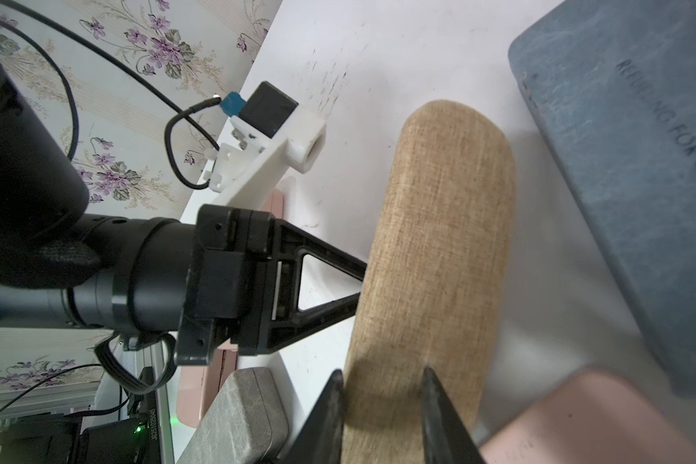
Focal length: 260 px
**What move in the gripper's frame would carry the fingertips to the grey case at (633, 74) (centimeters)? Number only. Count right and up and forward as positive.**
9.9, 9.4, 5.6

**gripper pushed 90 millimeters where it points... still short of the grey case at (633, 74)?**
no

